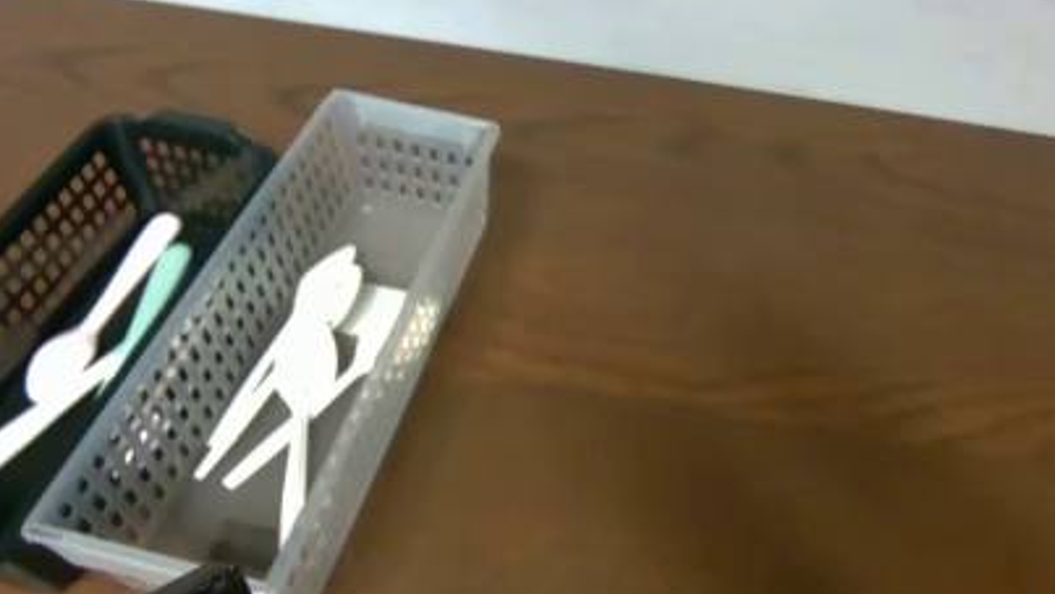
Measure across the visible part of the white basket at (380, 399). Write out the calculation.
Real span ≈ 13.9 cm
Opposite edges: (181, 297), (410, 401)
Apparent span = √((410 − 181)² + (401 − 297)²) = 252 px
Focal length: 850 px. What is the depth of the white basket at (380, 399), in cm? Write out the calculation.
Distance from the camera = focal length × real span / apparent span = 850 × 13.9 / 252 = 46.9 cm
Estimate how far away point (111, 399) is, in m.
0.428
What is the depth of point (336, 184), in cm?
60.0
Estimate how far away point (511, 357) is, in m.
0.575
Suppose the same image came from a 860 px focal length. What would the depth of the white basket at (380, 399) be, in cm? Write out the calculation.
Distance from the camera = focal length × real span / apparent span = 860 × 13.9 / 252 = 47.4 cm
